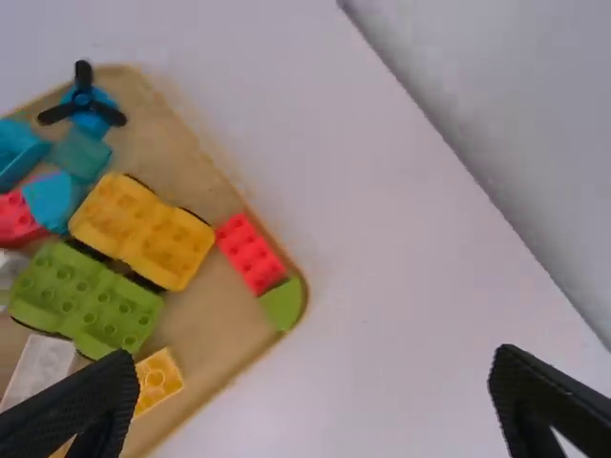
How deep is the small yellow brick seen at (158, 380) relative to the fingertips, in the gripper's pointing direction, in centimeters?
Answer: 12.1 cm
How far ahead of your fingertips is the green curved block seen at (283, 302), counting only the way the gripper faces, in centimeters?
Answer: 16.3 cm
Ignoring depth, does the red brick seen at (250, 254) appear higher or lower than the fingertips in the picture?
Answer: higher
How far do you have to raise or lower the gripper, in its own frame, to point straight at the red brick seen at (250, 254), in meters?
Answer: down by 0.077 m
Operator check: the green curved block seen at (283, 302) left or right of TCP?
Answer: left
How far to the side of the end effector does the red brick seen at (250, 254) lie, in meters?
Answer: left by 0.052 m
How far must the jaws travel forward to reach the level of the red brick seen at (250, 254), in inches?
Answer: 7.7 in
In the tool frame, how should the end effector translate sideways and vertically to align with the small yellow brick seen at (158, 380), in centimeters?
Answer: left by 11.1 cm, then down by 13.9 cm
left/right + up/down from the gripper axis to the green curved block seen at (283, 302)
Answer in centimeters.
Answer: left by 2.4 cm, then down by 10.1 cm
